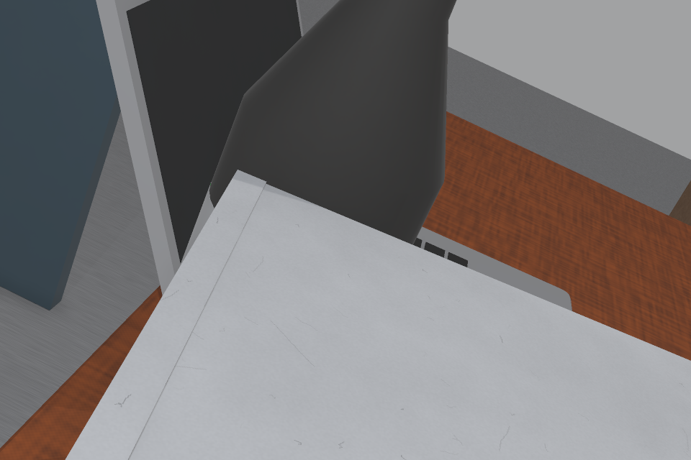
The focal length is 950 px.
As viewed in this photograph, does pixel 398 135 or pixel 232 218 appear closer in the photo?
pixel 232 218

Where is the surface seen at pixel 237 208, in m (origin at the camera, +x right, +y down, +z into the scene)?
(-0.031, -0.006, 0.274)

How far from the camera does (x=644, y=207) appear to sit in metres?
1.068

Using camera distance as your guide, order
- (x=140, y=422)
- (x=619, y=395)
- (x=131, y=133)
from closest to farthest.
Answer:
(x=140, y=422) → (x=619, y=395) → (x=131, y=133)

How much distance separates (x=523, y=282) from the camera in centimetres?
72.9

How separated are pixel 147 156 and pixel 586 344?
210 mm

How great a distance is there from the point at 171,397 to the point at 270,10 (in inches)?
18.08

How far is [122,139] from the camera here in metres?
2.422

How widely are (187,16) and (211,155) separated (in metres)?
0.070

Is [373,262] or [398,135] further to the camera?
[398,135]

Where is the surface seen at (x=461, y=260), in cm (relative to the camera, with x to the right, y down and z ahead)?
(8.8, 2.3, 71.6)

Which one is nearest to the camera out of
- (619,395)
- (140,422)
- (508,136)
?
(140,422)

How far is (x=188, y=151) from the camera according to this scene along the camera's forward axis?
0.454 m

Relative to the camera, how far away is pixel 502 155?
102.9 cm

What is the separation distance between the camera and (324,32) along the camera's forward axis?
30.6cm

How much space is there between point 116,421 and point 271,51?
46.0 cm

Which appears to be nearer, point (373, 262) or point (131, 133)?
point (373, 262)

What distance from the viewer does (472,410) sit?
0.757ft

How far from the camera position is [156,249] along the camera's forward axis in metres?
0.426

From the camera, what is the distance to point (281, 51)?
0.635m

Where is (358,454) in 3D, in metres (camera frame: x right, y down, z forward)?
(0.003, 0.047, 0.199)

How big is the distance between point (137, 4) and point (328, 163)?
0.515 feet

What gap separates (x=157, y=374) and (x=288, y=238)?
0.083 metres
